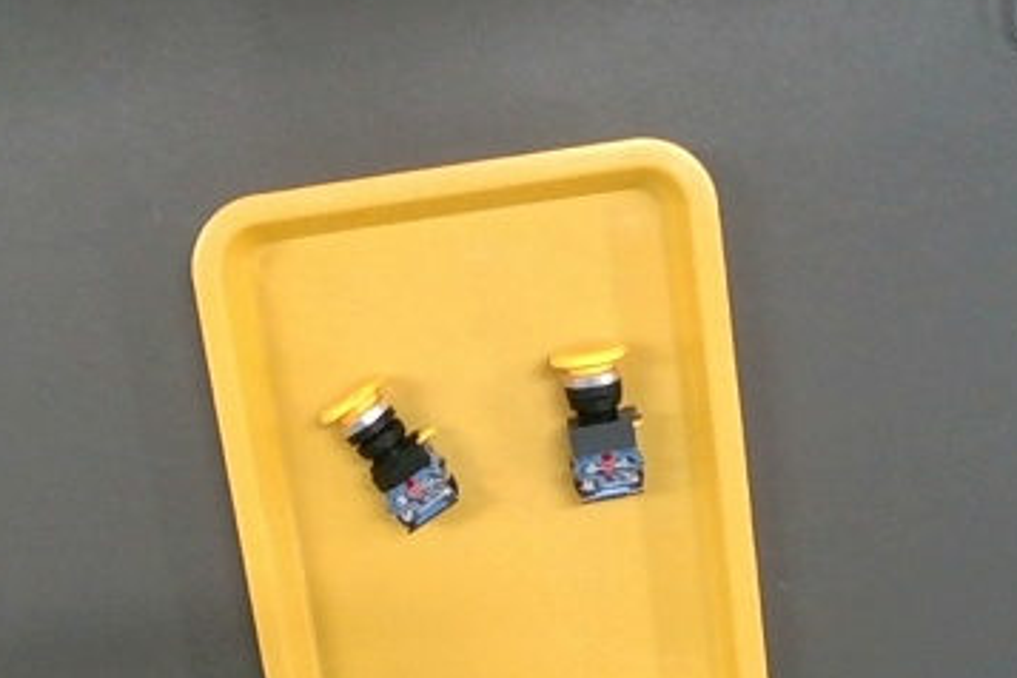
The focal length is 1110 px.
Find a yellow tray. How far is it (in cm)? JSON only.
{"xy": [542, 639], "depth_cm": 61.4}
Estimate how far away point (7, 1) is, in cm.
57.5
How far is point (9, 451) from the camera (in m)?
0.615
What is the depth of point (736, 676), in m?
0.595
